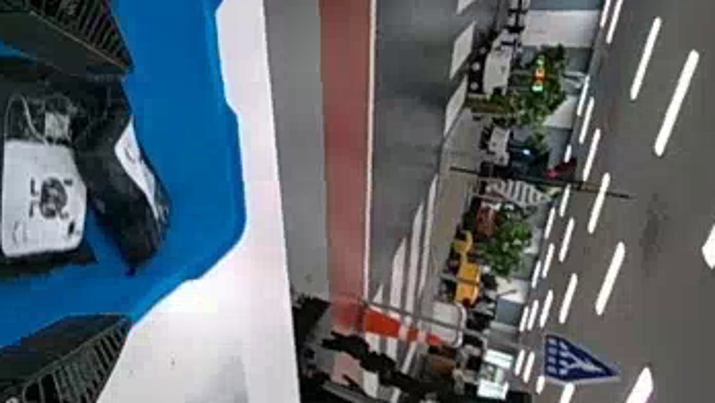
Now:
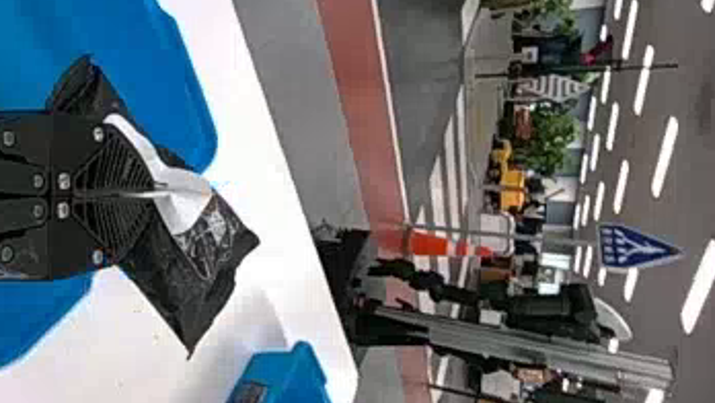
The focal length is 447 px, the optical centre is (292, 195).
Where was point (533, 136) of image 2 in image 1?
[494, 234]
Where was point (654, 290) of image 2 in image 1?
out of view
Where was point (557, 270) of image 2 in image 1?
[499, 368]
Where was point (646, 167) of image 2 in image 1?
[593, 284]
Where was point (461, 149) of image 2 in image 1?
[426, 234]
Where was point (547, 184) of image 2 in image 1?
[500, 282]
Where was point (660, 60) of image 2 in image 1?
[615, 189]
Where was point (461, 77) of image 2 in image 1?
[437, 166]
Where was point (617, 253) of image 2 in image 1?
[559, 365]
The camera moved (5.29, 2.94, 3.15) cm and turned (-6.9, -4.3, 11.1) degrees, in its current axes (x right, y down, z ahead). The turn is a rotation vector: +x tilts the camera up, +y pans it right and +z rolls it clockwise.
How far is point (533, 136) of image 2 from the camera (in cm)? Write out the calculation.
In image 1: (494, 234)
Lens distortion: small
With the camera's turn undone = (494, 234) rotated by (6.9, 4.3, -11.1) degrees = (535, 136)
Disparity in x = 535 - 533 = 2 px, too small to triangulate
Estimated depth ~ 1048.4 cm
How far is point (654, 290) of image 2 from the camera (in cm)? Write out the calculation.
In image 1: out of view, so can't triangulate
Estimated depth ~ 596.3 cm
